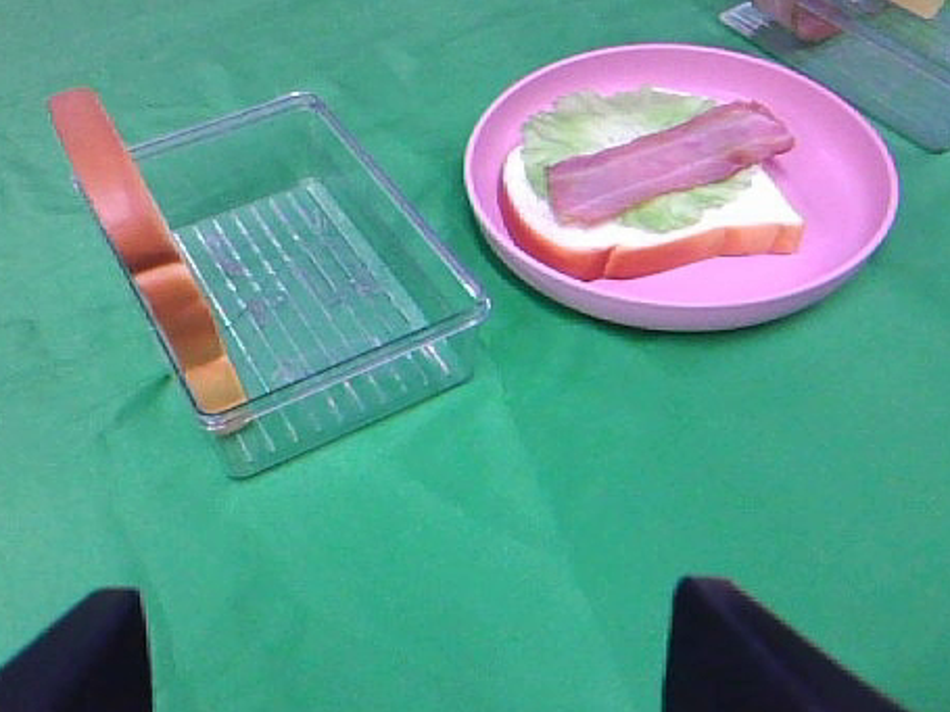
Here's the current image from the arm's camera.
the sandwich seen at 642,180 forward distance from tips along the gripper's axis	15.8 inches
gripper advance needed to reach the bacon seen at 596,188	15.7 inches
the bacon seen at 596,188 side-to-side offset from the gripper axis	3.9 inches right
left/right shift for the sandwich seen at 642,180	4.8 inches right
